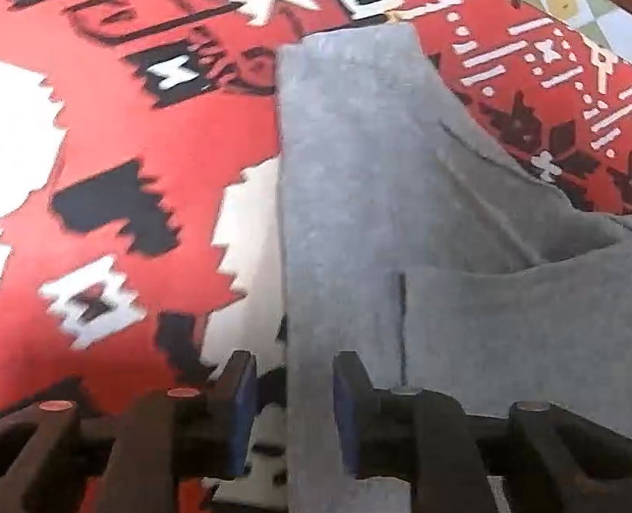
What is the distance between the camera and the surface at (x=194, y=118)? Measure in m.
0.201 m.

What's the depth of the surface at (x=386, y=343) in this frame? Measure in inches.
7.8 in.

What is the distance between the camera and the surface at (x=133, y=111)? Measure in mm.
194 mm.

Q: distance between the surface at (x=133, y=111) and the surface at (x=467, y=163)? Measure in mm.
127 mm.

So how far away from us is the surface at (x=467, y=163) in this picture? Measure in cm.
22.1 cm.

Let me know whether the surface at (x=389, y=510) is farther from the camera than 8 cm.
Yes.

